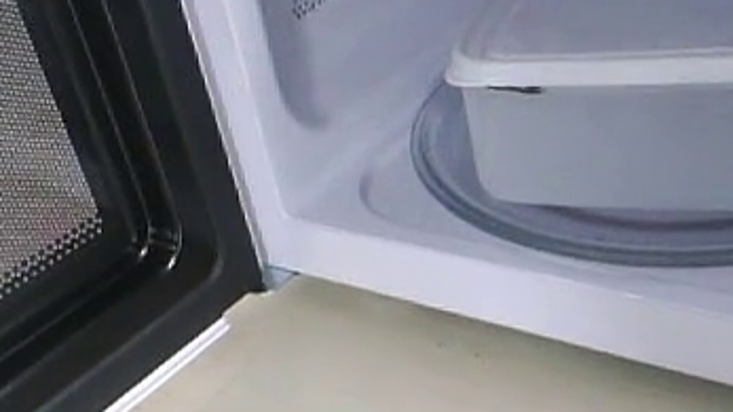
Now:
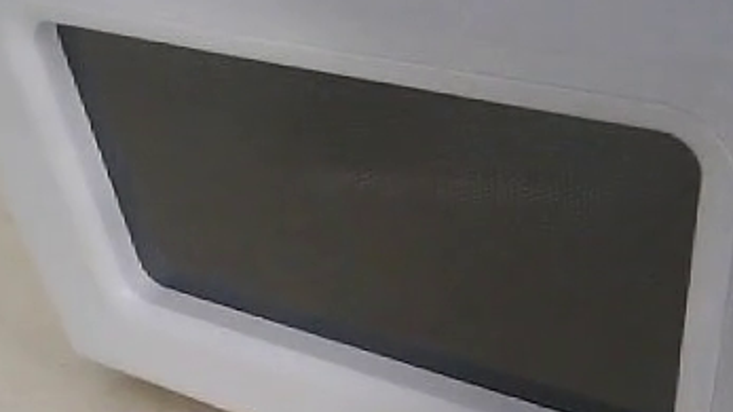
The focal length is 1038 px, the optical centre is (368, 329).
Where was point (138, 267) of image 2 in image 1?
[281, 185]
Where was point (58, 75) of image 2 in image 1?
out of view
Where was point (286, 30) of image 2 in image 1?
out of view
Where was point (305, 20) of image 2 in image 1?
out of view
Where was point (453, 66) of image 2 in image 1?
out of view
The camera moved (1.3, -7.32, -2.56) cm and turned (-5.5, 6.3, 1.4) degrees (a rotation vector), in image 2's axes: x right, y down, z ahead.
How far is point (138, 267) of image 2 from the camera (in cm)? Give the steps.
Same point in image 1: (281, 185)
Lens distortion: small
With the camera's turn undone = (281, 185) rotated by (5.5, -6.3, -1.4) degrees = (157, 82)
Parallax in y = 82 − 267 = -185 px
Pixels from centre = 82 − 329 = -247 px
Depth = (focal length × move down − pixels from centre × move ahead) ÷ parallax = (1038 × (-7.32) − (-247) × (-2.56)) ÷ (-185) = (-7598.16 − 632.32) ÷ (-185) = -8230.48 ÷ (-185) = 44.5 cm
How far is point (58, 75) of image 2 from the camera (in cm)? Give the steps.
Same point in image 1: out of view, so can't triangulate
Depth ≈ 37.7 cm
